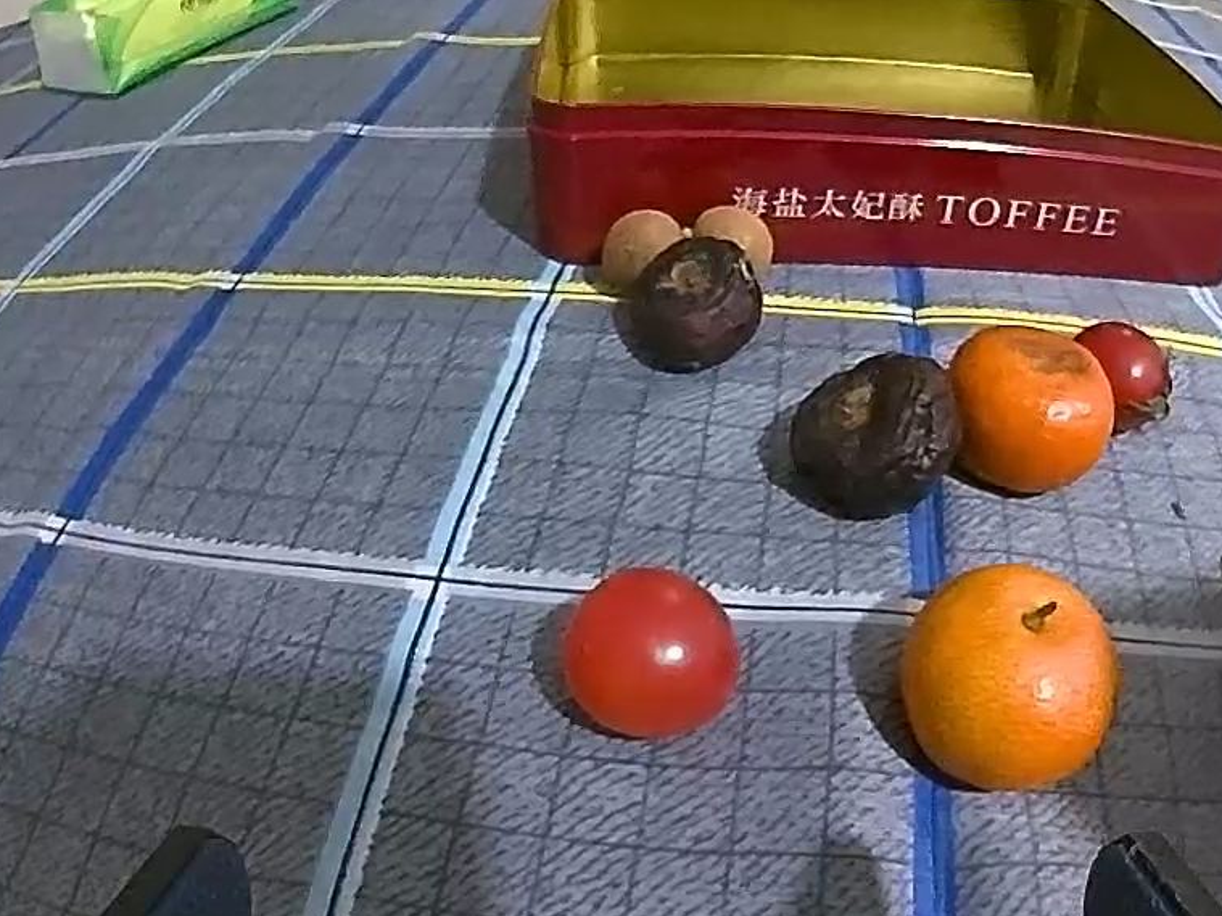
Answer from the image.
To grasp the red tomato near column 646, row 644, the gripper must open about 3 cm.
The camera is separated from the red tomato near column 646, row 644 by 17 cm.
